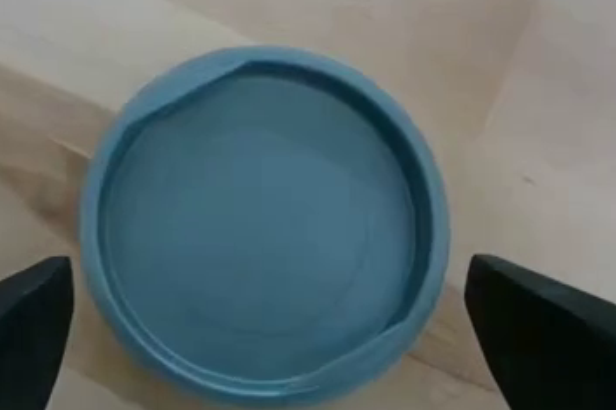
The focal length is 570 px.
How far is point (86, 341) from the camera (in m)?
0.140
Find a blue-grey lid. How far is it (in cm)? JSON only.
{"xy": [262, 217], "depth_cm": 11.1}
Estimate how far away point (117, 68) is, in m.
0.151
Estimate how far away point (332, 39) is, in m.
0.152
